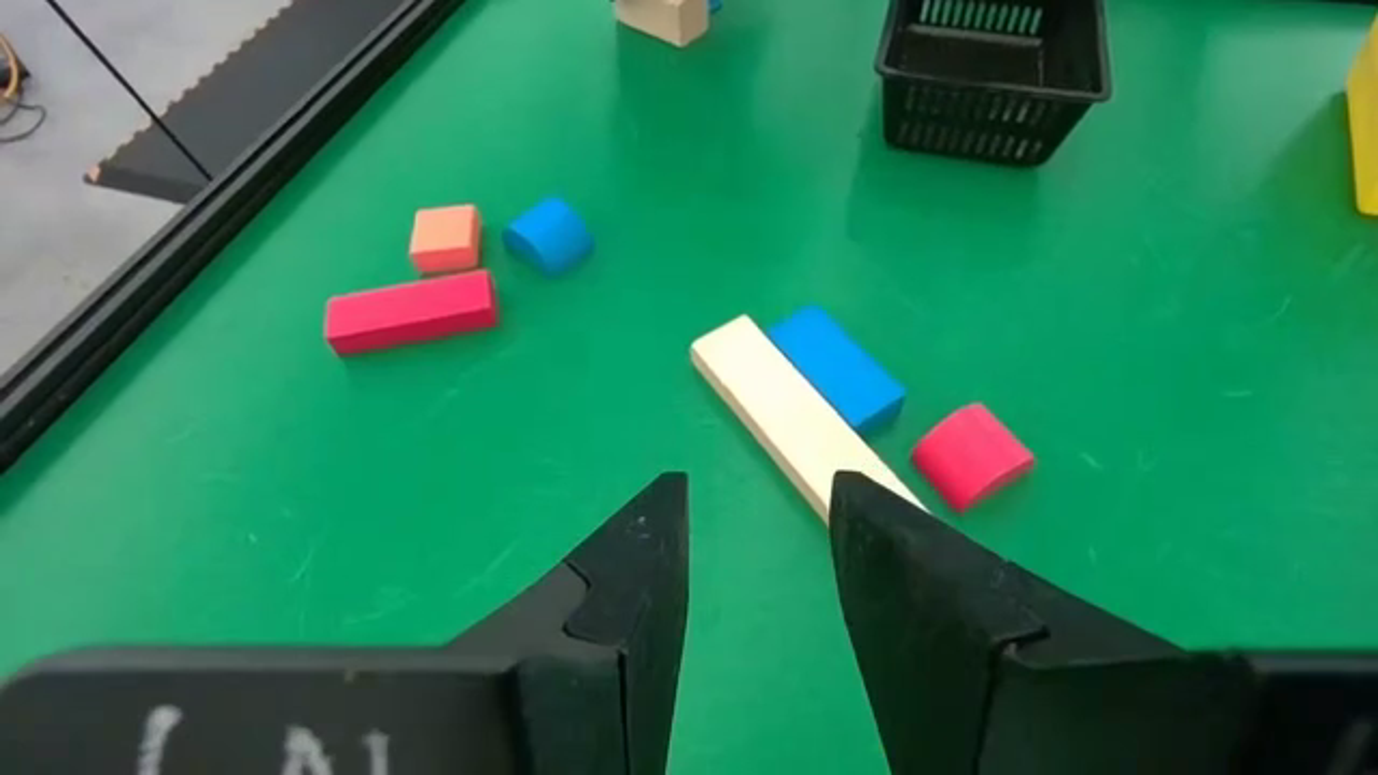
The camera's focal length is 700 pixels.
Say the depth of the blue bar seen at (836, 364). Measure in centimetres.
Somewhere near 29.1 cm.

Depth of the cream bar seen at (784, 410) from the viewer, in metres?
0.278 m.

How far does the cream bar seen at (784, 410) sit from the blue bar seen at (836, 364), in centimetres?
My estimate is 3.3 cm.

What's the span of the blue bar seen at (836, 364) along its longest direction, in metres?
0.061 m end to end.

